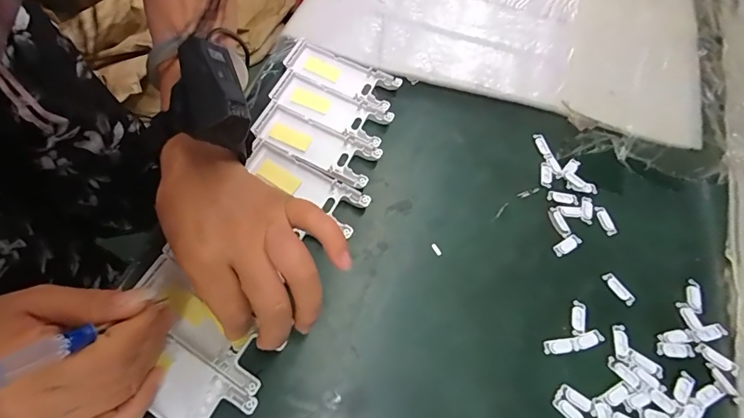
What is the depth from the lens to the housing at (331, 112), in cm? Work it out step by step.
Edges: (280, 78), (388, 123)
True size across the view: about 10.4 cm
Apparent size = sqrt((388 - 280)^2 + (123 - 78)^2) = 117 px
Focal length: about 430 px
Depth = focal length * true size / apparent size = 430 * 10.4 / 117 = 38.2 cm
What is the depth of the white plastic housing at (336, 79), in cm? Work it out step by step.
Edges: (291, 48), (397, 89)
True size across the view: about 10.8 cm
Apparent size = sqrt((397 - 291)^2 + (89 - 48)^2) = 114 px
Depth = focal length * true size / apparent size = 430 * 10.8 / 114 = 40.7 cm
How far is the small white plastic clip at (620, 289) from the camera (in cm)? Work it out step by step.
Edges: (604, 274), (632, 304)
True size across the view: about 3.1 cm
Apparent size = sqrt((632 - 604)^2 + (304 - 274)^2) = 41 px
Depth = focal length * true size / apparent size = 430 * 3.1 / 41 = 32.5 cm
